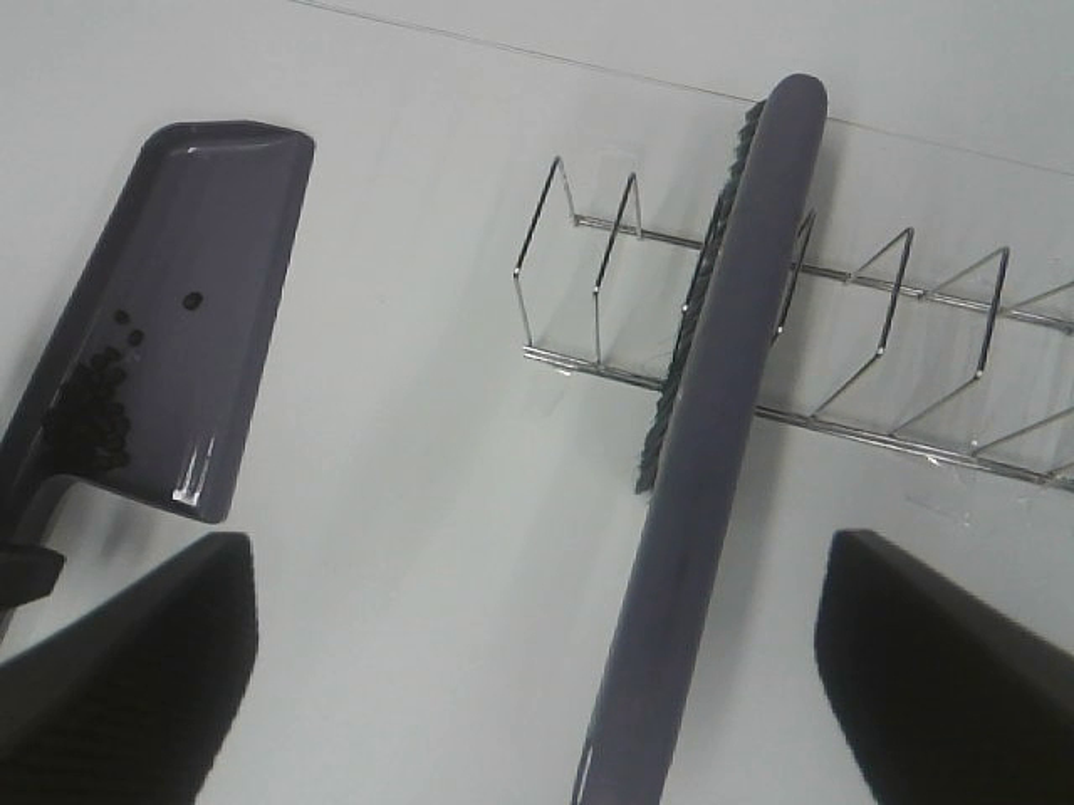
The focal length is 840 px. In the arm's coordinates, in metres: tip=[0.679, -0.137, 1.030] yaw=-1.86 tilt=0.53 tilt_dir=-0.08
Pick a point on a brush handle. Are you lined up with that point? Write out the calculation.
Brush handle: pixel (631, 737)
Going straight down, the gripper lands at: (595, 527)
Gap right in the picture: about 0.015 m
Gap up in the picture: about -0.062 m
Picture right, in the arm's axes = (cos(yaw), sin(yaw)) = (cos(-1.86), sin(-1.86)) = (-0.285, -0.958)
Picture up, in the arm's axes = (-sin(yaw), cos(yaw)) = (0.958, -0.285)
Move = gap right * picture right + gap up * picture up = 0.015 * (-0.285, -0.958) + (-0.062) * (0.958, -0.285) = (-0.064, 0.003) m
Goal = tip + move = (0.679, -0.137) + (-0.064, 0.003) = (0.615, -0.134) m
Length of the move = sqrt((-0.064)^2 + 0.003^2) = 0.064 m
Lined up (within 0.02 m)? 0.064 >= 0.02, so no
